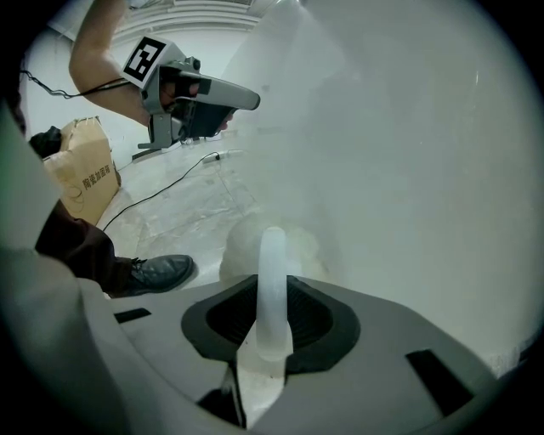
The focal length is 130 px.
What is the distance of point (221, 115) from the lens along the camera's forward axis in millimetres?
163

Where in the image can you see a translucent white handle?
(273,289)

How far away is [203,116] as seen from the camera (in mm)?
156
